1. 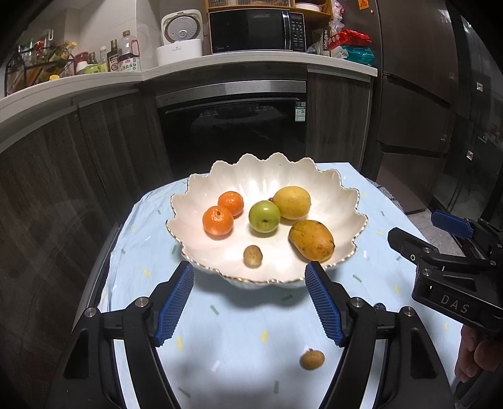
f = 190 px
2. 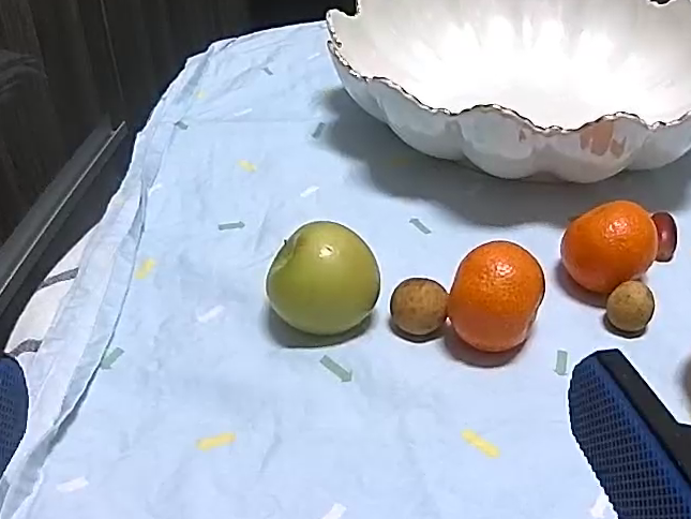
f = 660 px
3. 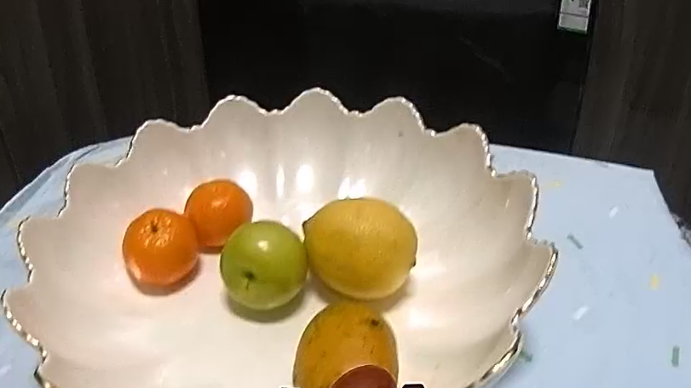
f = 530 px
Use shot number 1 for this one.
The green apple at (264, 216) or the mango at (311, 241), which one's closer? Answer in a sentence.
That's the mango.
